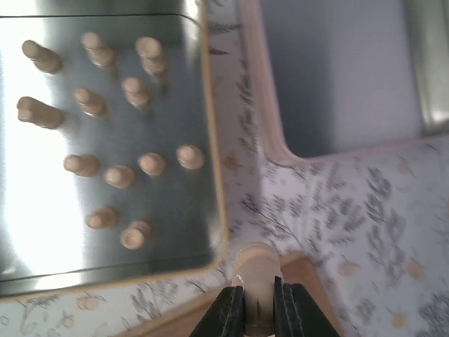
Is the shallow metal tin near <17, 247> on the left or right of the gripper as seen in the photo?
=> left
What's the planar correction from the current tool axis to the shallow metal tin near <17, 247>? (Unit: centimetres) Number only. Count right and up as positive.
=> (-17.3, -6.5)
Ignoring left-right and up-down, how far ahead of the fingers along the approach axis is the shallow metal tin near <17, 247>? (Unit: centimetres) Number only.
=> 11.0
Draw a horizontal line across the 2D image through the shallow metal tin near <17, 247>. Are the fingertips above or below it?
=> below
